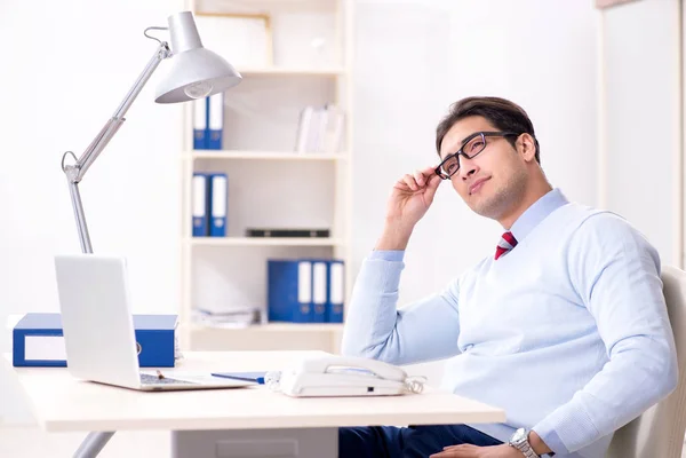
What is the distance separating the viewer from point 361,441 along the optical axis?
1947 mm

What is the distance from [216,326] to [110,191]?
0.85 metres

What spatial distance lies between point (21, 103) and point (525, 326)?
10.6ft

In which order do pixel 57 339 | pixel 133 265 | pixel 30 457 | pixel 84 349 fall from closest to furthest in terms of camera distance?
pixel 84 349, pixel 57 339, pixel 30 457, pixel 133 265

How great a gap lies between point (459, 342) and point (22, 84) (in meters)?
3.05

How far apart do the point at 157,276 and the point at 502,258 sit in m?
2.79

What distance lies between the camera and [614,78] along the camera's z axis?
4.52 meters

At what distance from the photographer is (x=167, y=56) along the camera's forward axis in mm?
2297

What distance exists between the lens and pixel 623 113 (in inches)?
176

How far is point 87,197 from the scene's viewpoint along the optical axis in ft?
14.7

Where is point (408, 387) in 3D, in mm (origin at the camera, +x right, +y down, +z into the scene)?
(106, 254, 1574)

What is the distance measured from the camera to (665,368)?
164cm

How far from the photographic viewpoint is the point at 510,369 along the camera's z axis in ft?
6.07

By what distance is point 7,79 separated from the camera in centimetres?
442

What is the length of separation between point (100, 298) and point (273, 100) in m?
3.02

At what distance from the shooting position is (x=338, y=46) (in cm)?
448

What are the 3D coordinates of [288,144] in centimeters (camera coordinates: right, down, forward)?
(-25, -39, 454)

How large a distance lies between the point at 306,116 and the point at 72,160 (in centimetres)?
113

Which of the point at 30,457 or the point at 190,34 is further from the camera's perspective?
the point at 30,457

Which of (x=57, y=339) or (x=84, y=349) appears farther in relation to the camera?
(x=57, y=339)

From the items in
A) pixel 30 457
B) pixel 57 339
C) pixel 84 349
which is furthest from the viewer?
pixel 30 457

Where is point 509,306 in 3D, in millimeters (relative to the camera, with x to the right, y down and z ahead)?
(321, 149, 1894)

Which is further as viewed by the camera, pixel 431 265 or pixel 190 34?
pixel 431 265
